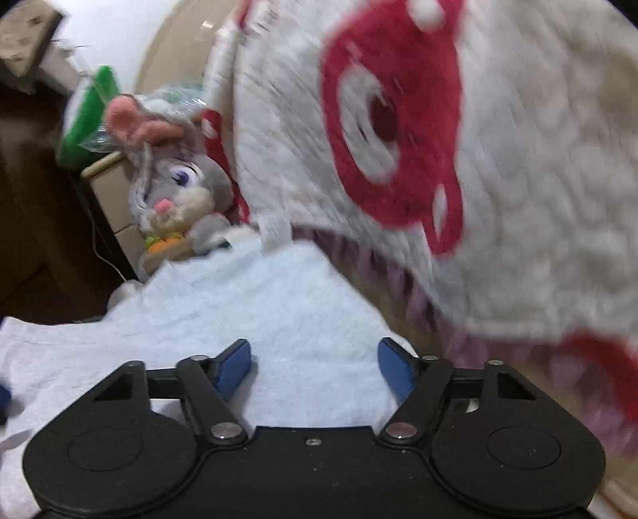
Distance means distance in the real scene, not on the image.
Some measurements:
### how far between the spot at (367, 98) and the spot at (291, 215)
Around 227 millimetres

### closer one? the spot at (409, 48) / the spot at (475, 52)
The spot at (475, 52)

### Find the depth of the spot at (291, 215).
Around 437 millimetres

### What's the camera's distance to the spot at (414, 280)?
Around 279 millimetres

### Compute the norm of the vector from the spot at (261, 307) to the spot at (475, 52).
Around 215 millimetres

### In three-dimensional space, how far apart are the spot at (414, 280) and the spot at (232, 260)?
Around 171 millimetres

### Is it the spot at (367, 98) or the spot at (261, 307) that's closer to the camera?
The spot at (261, 307)

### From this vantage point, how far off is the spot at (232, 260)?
Around 218 millimetres

